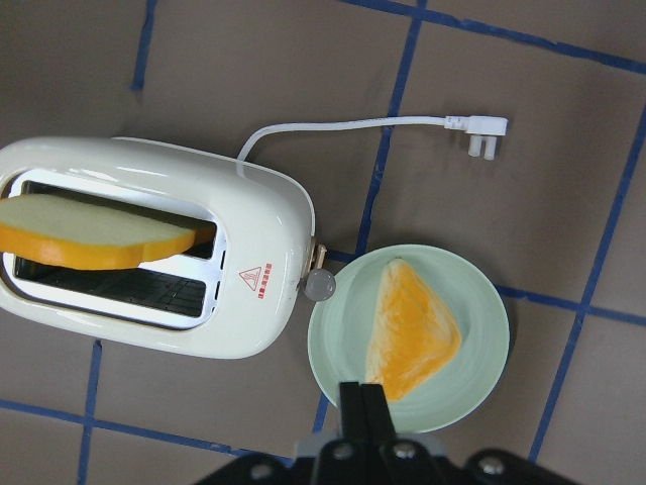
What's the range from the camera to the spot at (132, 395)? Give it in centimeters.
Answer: 50.2 centimeters
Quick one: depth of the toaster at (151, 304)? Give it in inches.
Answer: 13.1 inches
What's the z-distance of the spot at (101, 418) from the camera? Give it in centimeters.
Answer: 50.7 centimeters
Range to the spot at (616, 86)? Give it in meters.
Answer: 0.441 meters
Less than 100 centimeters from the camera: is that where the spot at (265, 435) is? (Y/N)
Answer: Y
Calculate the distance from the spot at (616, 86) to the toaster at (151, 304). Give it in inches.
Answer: 17.9 inches
